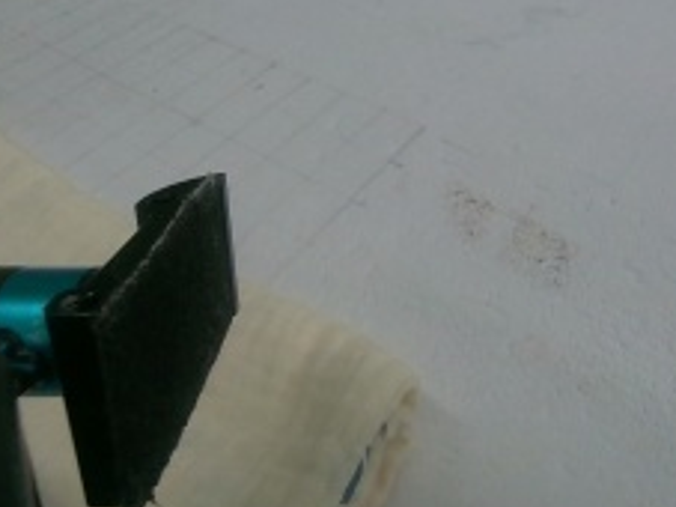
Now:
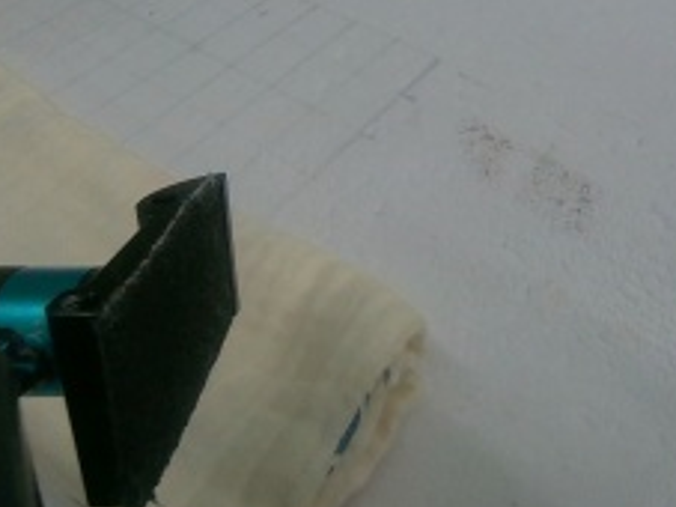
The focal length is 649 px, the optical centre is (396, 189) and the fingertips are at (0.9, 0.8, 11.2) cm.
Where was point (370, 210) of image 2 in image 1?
[364, 272]
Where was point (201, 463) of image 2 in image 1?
out of view
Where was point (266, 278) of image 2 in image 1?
[270, 342]
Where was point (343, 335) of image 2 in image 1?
[344, 393]
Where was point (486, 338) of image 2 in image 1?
[474, 392]
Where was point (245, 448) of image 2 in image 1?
[259, 503]
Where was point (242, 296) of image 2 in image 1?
[247, 357]
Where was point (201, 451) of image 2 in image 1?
out of view
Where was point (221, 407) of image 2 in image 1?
[236, 464]
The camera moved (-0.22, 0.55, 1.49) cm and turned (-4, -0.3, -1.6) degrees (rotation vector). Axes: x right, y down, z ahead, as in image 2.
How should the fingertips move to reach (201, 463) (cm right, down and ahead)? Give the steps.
Same point in image 1: out of view, so can't triangulate
Depth by eye ~ 13.2 cm
Right of the camera = (x - centre x) * depth / focal length = (201 - 396) * 13.2 / 649 = -4.0 cm
Down from the camera = (y - centre y) * depth / focal length = (463 - 189) * 13.2 / 649 = 5.6 cm
Offset = (right, down, depth) - fingertips = (-4.0, 5.6, 13.2) - (0.9, 0.8, 11.2) = (-4.9, 4.8, 2.0) cm
Between the fingers? no
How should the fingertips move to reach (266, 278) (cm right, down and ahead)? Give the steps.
Same point in image 1: (270, 342)
Lens distortion: small
Without the rotation = (270, 342) rotated by (4, 0.3, 1.6) degrees = (272, 291)
Disparity in y = 291 - 278 = 13 px
Pixels from centre = 291 - 189 = 102 px
Depth = (focal length * move down - pixels from centre * move ahead) / disparity = (649 * 0.55 - 102 * 1.49) / 13 = (356.95 - 151.98) / 13 = 204.97 / 13 = 15.8 cm
Right of the camera = (x - centre x) * depth / focal length = (266 - 396) * 15.8 / 649 = -3.2 cm
Down from the camera = (y - centre y) * depth / focal length = (278 - 189) * 15.8 / 649 = 2.2 cm
Offset = (right, down, depth) - fingertips = (-3.2, 2.2, 15.8) - (0.9, 0.8, 11.2) = (-4.1, 1.4, 4.6) cm
Between the fingers? no
